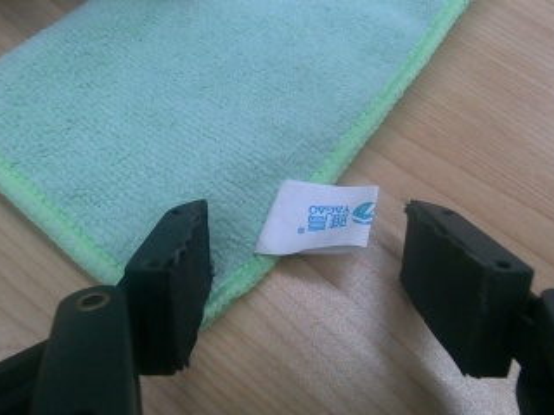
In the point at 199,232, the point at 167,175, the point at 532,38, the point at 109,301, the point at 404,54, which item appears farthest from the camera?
the point at 532,38

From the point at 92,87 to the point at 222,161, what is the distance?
0.056 metres

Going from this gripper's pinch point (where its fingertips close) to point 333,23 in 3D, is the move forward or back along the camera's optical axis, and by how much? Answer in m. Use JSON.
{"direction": "forward", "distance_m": 0.025}

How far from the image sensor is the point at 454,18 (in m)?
0.142

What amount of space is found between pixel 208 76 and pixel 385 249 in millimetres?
80

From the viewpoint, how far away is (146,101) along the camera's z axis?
121 mm

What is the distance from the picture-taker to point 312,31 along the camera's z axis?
13.6cm

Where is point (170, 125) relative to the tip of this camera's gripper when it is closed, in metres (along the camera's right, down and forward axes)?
(-0.041, -0.032, 0.003)

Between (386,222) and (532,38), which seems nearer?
(386,222)

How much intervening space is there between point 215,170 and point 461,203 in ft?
0.249

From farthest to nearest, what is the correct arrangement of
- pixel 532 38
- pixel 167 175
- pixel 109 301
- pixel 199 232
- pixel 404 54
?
pixel 532 38 → pixel 404 54 → pixel 167 175 → pixel 199 232 → pixel 109 301

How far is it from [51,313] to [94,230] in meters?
0.030

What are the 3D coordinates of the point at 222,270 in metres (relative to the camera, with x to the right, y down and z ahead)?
(-0.014, 0.016, 0.098)

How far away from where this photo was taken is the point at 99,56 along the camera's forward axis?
132 mm

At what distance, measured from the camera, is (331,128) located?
11.2 cm

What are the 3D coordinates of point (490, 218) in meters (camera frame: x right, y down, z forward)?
(0.065, 0.003, 0.115)

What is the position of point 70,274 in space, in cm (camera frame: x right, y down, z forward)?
(-5.9, 1.9, 10.7)

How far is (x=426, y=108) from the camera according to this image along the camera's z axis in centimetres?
13.4

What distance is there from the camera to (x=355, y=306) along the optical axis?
10.4 cm

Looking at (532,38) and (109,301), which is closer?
(109,301)

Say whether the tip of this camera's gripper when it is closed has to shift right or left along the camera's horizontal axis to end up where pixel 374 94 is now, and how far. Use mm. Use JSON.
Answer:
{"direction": "right", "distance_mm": 23}

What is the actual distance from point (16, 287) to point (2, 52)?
0.104m

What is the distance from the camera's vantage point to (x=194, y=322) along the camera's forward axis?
0.077 metres

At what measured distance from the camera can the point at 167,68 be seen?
0.129m

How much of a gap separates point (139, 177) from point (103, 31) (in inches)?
2.84

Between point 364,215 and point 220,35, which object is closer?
point 364,215

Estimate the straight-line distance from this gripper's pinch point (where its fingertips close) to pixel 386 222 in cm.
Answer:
2.6
